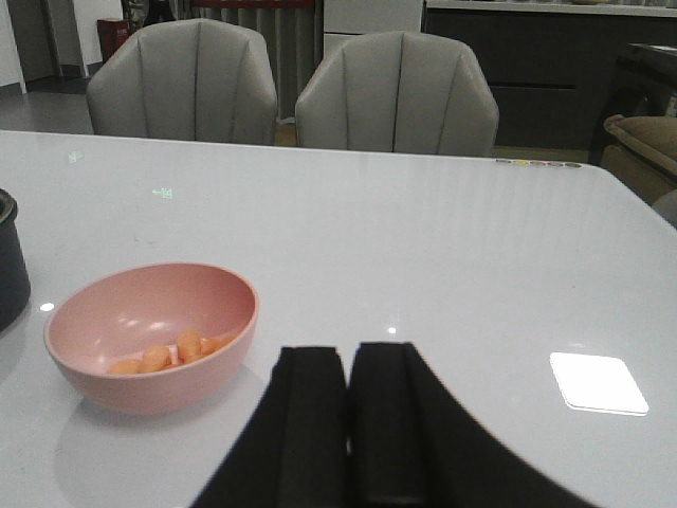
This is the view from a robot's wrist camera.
Relative to the camera, is pixel column 66, row 318 farther off than pixel column 359, row 223? Format: JSON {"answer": false}
Relative to the camera, is pixel column 593, row 475 farther off than pixel column 575, row 201? Format: JSON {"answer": false}
Relative to the camera, is pixel column 490, row 242 farther off than pixel column 122, row 284? Format: JSON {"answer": true}
For this image, is pixel column 119, row 248 less than 40 cm away from the camera? Format: JSON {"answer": false}
Estimate the real-world distance between pixel column 119, row 248 and pixel column 66, row 318. (Unit: centimeters) Format: JSON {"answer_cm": 23}
Tell me how far it is between pixel column 490, row 242 and pixel column 575, row 201. (Unit: centimeters) Format: JSON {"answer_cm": 21}
